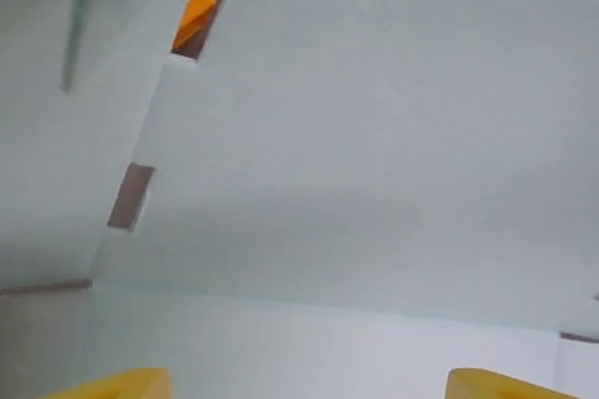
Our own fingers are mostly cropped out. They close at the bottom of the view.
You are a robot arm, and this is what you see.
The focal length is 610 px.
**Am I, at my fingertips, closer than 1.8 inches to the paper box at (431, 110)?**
No.

